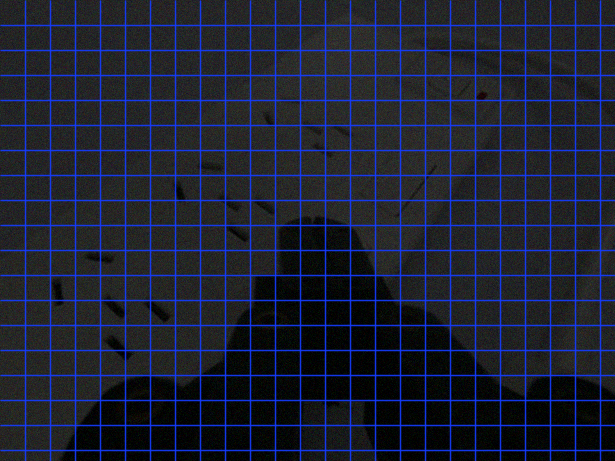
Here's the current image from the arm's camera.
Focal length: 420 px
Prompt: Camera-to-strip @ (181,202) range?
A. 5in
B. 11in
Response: A. 5in

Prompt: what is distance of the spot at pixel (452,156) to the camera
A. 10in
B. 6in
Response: B. 6in

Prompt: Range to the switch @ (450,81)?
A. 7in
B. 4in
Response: A. 7in

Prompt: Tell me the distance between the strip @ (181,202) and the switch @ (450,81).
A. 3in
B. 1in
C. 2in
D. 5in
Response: D. 5in

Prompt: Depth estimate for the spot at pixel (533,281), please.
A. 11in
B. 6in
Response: B. 6in

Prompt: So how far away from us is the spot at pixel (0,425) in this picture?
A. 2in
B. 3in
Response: B. 3in

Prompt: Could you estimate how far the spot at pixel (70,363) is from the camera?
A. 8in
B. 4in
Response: B. 4in

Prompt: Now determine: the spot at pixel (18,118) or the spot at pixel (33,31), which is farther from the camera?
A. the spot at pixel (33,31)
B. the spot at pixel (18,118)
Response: A. the spot at pixel (33,31)

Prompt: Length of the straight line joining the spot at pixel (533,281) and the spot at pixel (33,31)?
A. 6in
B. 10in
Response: B. 10in

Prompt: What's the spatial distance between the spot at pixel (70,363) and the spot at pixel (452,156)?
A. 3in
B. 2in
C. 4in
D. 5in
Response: D. 5in

